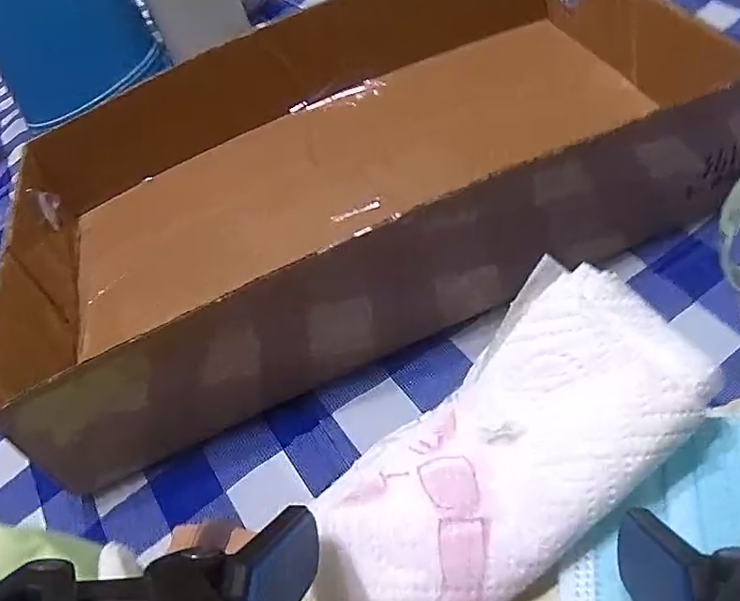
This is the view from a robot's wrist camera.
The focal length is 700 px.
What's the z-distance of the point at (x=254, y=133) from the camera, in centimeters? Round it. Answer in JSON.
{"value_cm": 42}
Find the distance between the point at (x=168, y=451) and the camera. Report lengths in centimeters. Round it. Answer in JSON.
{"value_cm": 27}
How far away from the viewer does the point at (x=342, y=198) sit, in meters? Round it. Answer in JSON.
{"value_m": 0.35}
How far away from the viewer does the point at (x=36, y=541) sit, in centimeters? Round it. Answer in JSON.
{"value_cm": 16}
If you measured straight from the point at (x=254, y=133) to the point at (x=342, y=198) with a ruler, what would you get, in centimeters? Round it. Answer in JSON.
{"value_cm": 10}
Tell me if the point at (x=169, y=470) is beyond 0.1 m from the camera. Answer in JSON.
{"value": true}
